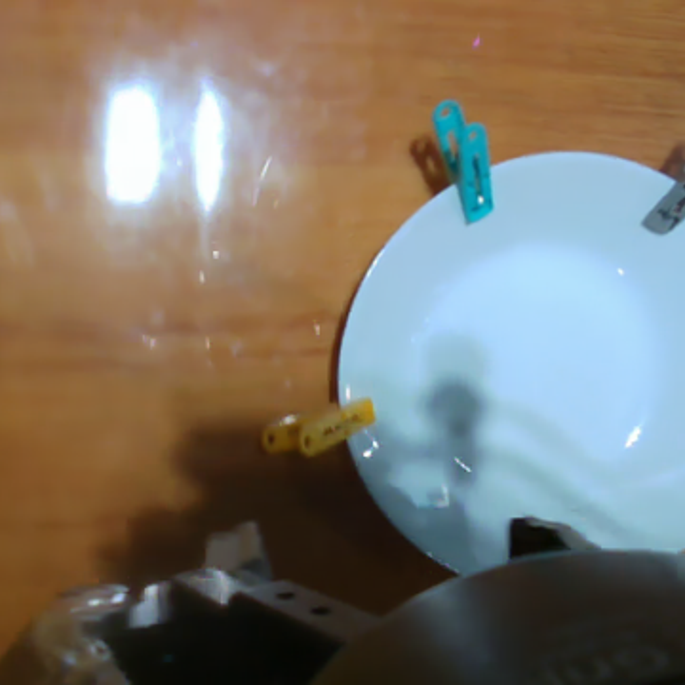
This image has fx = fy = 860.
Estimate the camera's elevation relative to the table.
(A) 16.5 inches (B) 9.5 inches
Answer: A
